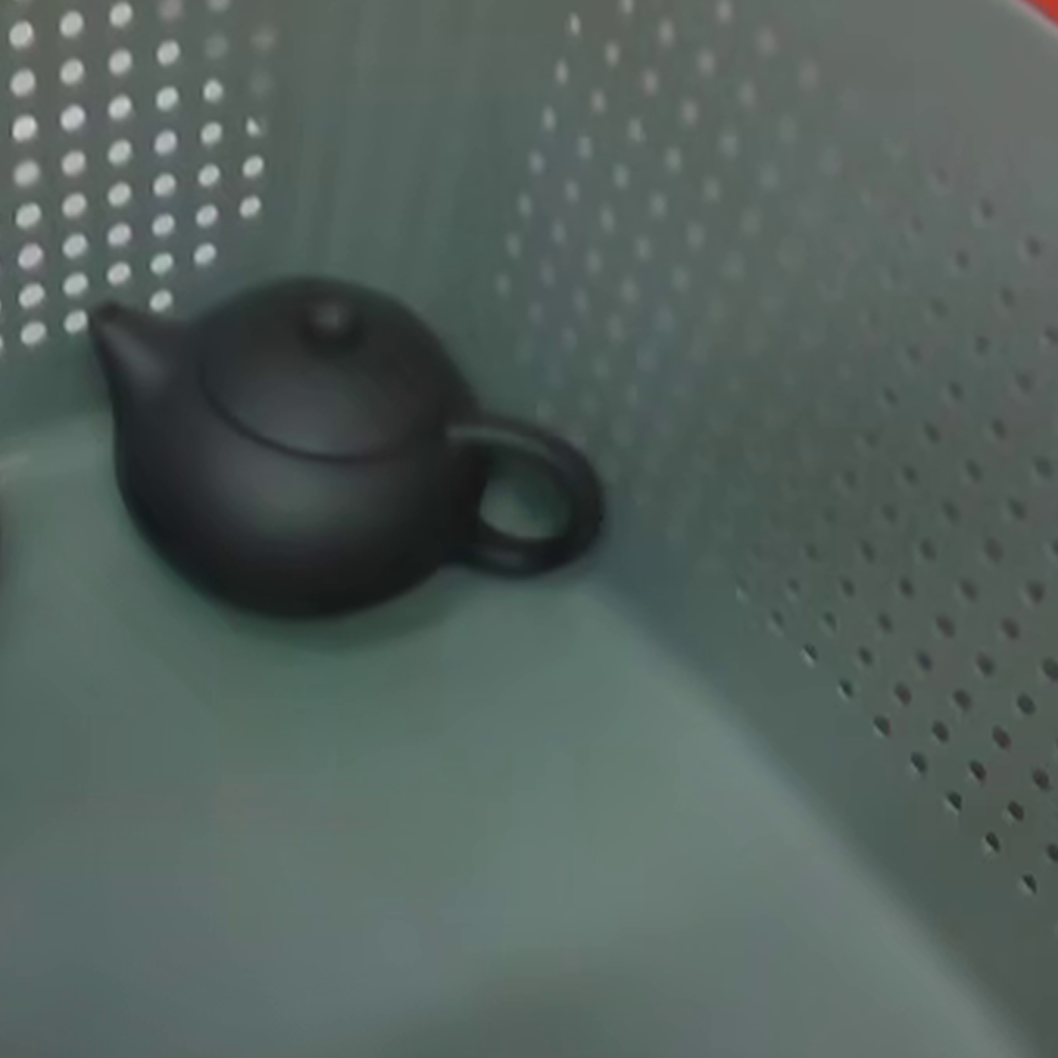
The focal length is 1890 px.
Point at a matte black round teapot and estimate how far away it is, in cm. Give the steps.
Position in the image: (310, 454)
Edge pixels: (120, 473), (510, 421)
Size in pixels = √((510 − 120)² + (473 − 421)²) = 393 px
Actual size ≈ 8.4 cm
Depth = focal length × actual size ÷ size in pixels = 1890 × 8.4 ÷ 393 = 40.4 cm
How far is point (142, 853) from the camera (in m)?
0.382
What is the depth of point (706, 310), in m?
0.368
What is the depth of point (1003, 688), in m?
0.343
